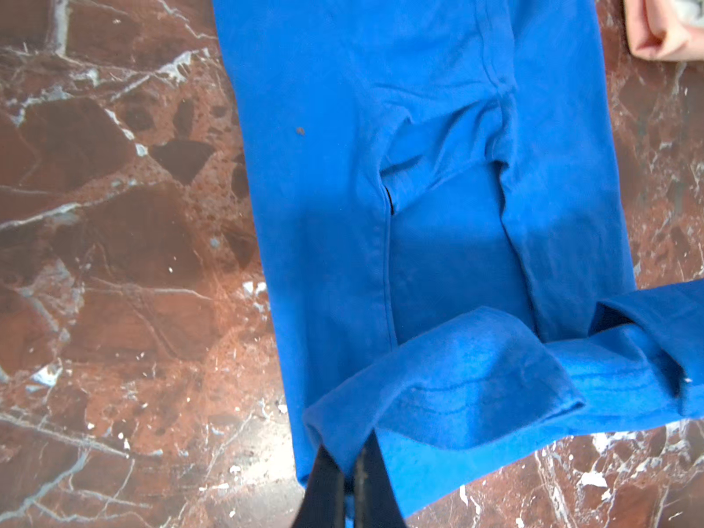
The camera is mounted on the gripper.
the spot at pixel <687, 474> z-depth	10.6 in.
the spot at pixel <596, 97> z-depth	8.6 in.
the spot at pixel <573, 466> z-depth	9.4 in.
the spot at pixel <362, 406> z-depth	3.4 in.
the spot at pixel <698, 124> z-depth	10.2 in.
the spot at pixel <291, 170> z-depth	6.5 in.
